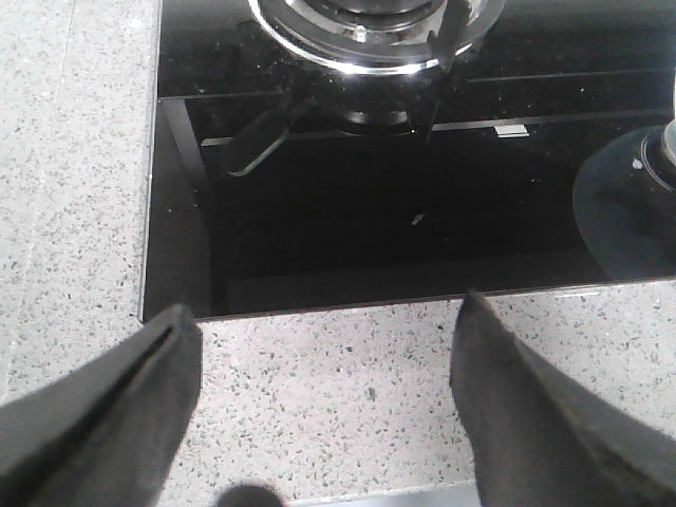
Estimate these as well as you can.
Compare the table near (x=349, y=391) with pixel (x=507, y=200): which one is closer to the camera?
The table near (x=349, y=391) is nearer the lens.
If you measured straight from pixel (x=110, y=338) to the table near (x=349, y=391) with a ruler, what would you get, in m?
approx 0.118 meters
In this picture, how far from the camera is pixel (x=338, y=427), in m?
Approximately 0.238 meters.
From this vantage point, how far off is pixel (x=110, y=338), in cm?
I'd estimate 25.2 centimeters.
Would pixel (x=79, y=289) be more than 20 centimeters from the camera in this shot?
yep
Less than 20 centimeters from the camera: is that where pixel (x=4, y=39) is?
nope
